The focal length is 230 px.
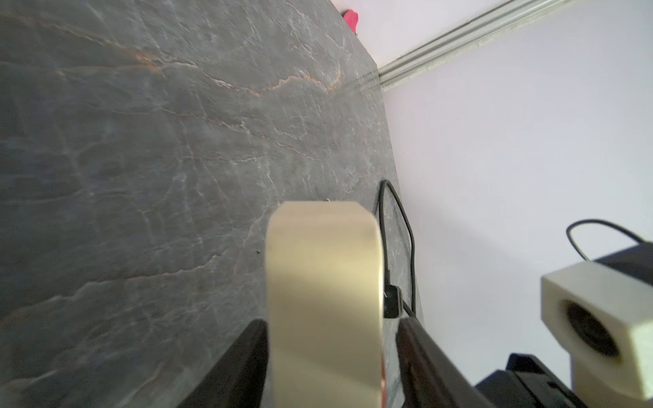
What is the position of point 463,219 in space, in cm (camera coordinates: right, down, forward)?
(29.9, 3.7, 51.0)

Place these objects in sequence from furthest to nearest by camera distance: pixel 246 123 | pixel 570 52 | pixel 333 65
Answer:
1. pixel 570 52
2. pixel 333 65
3. pixel 246 123

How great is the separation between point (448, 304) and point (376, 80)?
49.3cm

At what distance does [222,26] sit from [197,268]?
151 mm

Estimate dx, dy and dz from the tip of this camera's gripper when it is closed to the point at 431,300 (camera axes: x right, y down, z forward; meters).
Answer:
(0.239, 0.167, 0.443)

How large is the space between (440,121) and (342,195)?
39.9 centimetres

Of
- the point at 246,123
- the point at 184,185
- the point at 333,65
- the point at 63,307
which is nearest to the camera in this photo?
the point at 63,307

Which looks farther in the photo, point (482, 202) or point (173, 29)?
point (482, 202)

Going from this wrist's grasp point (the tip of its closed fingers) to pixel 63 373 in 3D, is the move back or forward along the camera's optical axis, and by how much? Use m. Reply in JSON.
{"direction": "back", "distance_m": 0.019}

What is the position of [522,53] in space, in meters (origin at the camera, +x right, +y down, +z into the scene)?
(0.392, -0.282, 0.465)

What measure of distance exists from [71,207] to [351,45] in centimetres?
41.4

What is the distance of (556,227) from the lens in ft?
1.44

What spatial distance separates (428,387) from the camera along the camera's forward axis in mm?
62

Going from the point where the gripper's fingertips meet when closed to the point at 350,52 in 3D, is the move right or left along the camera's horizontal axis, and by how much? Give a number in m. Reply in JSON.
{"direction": "right", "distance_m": 0.036}

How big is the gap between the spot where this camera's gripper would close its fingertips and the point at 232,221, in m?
0.08

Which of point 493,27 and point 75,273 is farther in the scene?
point 493,27

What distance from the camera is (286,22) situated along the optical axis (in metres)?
0.23

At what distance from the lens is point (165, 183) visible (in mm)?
112

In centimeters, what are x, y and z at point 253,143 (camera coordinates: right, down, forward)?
(-5.4, -3.9, 16.4)

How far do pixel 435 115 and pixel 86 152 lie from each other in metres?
0.59

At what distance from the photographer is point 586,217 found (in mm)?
418

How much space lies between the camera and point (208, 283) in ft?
0.40

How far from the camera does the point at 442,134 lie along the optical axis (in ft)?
1.74

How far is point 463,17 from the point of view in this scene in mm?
472

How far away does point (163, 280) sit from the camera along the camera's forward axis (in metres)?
0.10

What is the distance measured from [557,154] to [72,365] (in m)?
0.65
